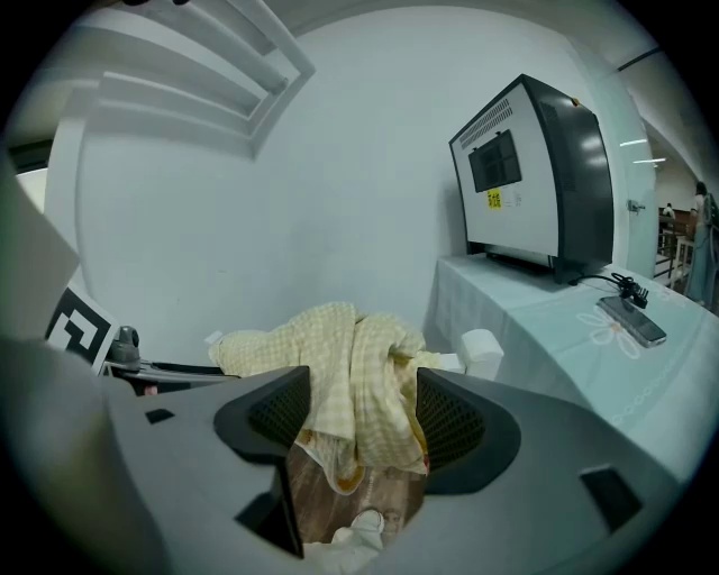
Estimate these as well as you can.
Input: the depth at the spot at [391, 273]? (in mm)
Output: around 883 mm
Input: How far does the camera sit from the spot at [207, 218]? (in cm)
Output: around 59.5 cm
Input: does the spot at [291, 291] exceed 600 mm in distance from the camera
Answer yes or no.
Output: yes
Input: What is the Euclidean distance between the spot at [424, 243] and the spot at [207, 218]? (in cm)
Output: around 104.5 cm
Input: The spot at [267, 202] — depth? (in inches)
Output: around 35.8 in
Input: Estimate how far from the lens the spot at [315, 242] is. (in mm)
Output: around 927 mm
